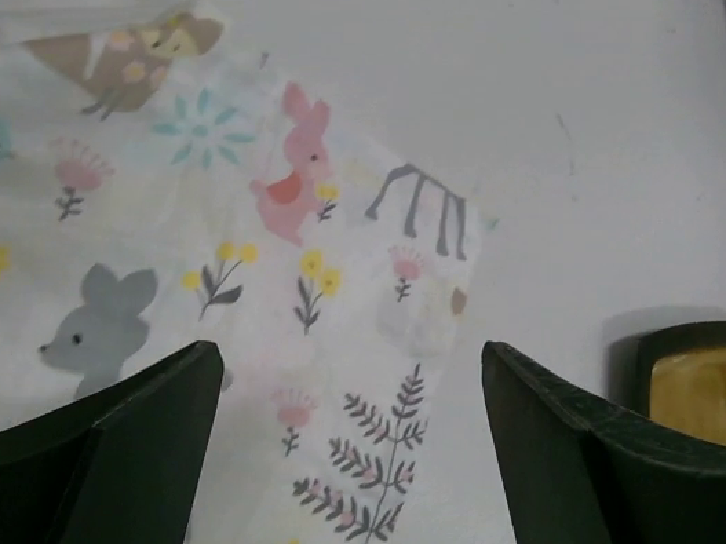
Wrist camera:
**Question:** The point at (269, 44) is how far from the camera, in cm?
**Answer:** Around 25.9 cm.

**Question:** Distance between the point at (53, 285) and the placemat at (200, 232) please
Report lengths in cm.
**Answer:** Around 6.0 cm.

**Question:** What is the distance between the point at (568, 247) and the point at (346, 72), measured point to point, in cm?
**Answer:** Around 19.5 cm.

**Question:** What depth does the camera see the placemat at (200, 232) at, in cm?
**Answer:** Around 23.4 cm.

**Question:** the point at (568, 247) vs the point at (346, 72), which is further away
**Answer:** The point at (568, 247).

